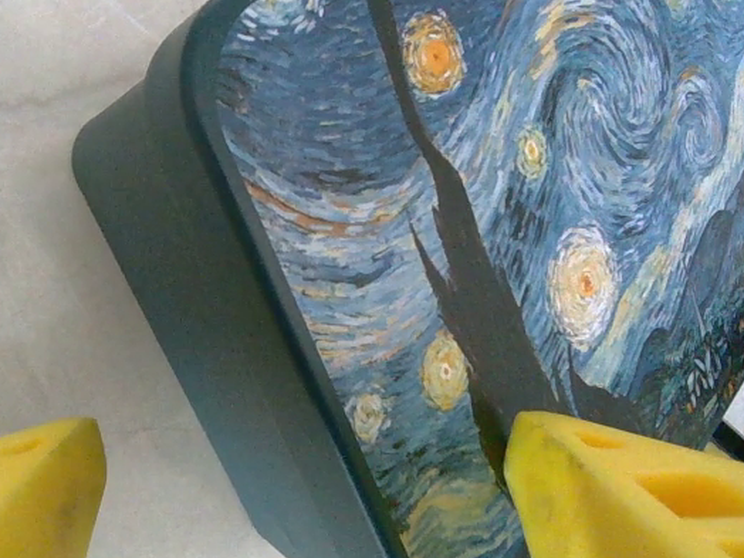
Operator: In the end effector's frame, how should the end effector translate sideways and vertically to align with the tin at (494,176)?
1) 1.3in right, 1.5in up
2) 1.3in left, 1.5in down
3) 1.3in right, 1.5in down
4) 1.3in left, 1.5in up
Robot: 1)
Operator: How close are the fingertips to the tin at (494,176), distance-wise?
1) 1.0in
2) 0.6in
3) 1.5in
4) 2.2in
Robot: 4)
